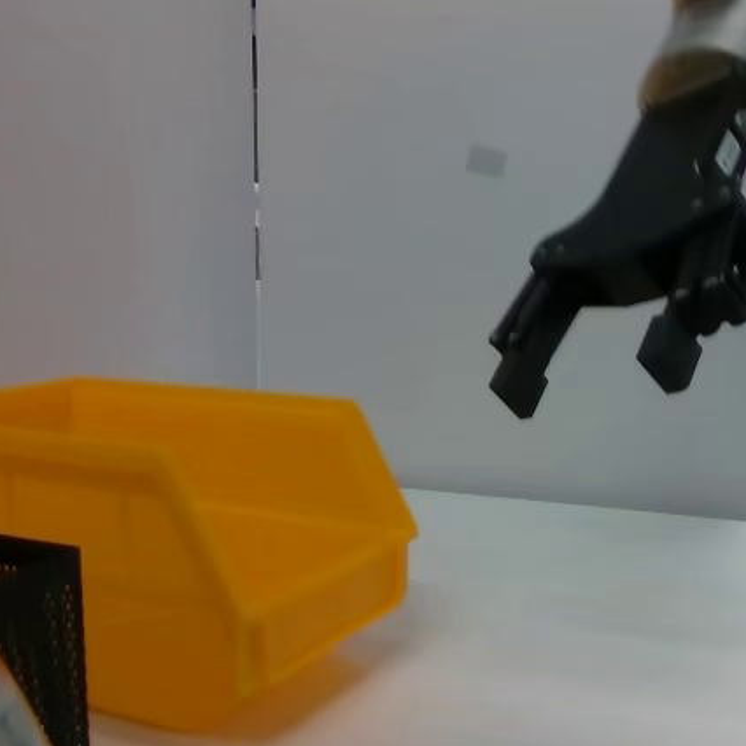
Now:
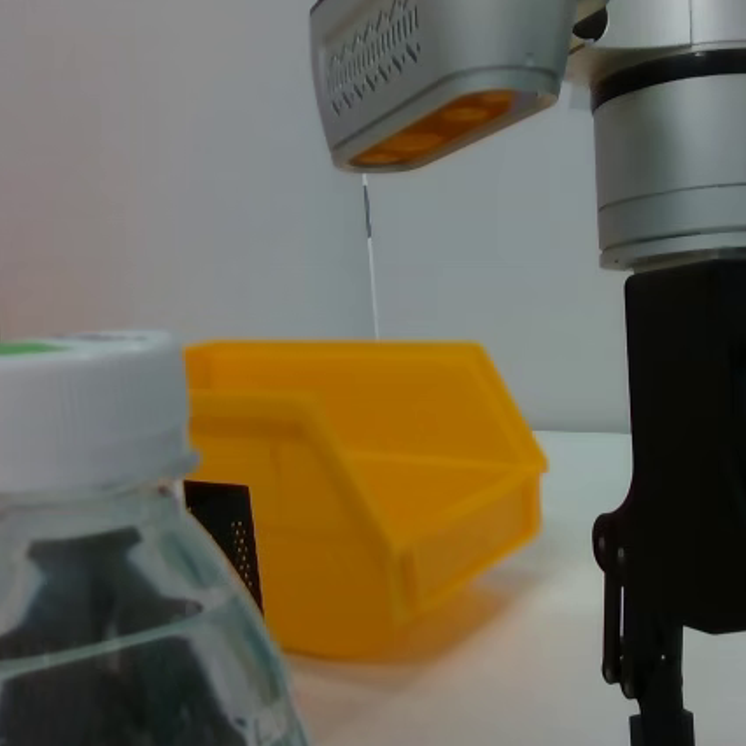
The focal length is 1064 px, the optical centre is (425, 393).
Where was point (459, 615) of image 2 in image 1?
[313, 685]
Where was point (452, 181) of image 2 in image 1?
[346, 230]
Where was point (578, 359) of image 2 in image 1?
[461, 420]
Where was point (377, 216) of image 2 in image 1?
[267, 259]
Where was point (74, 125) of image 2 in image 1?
out of view
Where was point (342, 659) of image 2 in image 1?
[181, 730]
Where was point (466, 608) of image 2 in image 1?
[321, 678]
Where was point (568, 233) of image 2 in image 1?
[458, 293]
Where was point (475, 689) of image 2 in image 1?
out of view
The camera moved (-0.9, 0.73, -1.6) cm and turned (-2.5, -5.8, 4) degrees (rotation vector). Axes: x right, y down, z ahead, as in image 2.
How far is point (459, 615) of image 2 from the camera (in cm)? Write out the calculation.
Match in image 1: (313, 685)
Lens distortion: small
Corrected for the turn = (313, 685) rotated by (2.5, 5.8, -4) degrees = (440, 638)
Shift in y = 638 - 615 = 23 px
Pixels from centre = 638 - 393 = 245 px
Depth = (focal length × move down - pixels from centre × move ahead) / shift = (1064 × 0.73 - 245 × (-1.6)) / 23 = (776.72 - (-392)) / 23 = 1168.72 / 23 = 50.8 cm
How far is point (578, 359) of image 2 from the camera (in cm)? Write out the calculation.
Match in image 1: (461, 420)
Lens distortion: small
Corrected for the turn = (461, 420) rotated by (2.5, 5.8, -4) degrees = (570, 367)
Shift in x = 570 - 578 = -8 px, too small to triangulate
Depth ≈ 86.0 cm
